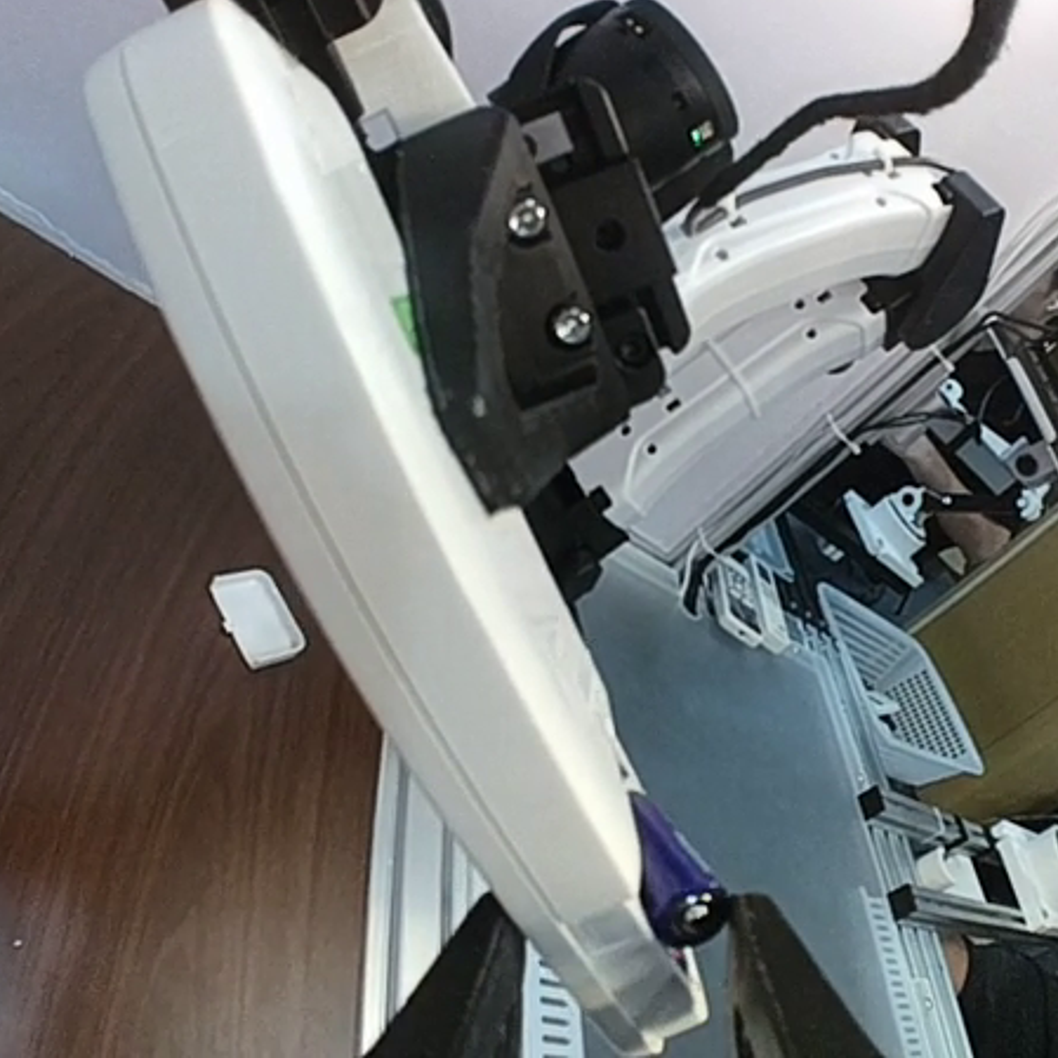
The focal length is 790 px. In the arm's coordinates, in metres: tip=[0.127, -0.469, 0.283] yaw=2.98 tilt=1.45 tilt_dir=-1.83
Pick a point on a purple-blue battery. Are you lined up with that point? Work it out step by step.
Purple-blue battery: pixel (686, 906)
Where the gripper would land if lowered vertically: (624, 927)
Error right in the picture ≈ 0.002 m
Error up in the picture ≈ 0.000 m
Picture right, in the arm's axes = (cos(yaw), sin(yaw)) = (cos(2.98), sin(2.98)) = (-0.987, 0.161)
Picture up, in the arm's axes = (-sin(yaw), cos(yaw)) = (-0.161, -0.987)
Move = error right × picture right + error up × picture up = 0.002 × (-0.987, 0.161) + 0.000 × (-0.161, -0.987) = (-0.002, 0.000) m
Goal = tip + move = (0.127, -0.469) + (-0.002, 0.000) = (0.125, -0.469) m
Length of the move = √((-0.002)² + 0.000²) = 0.002 m
Lined up (within 0.02 m)? 0.002 < 0.02, so yes
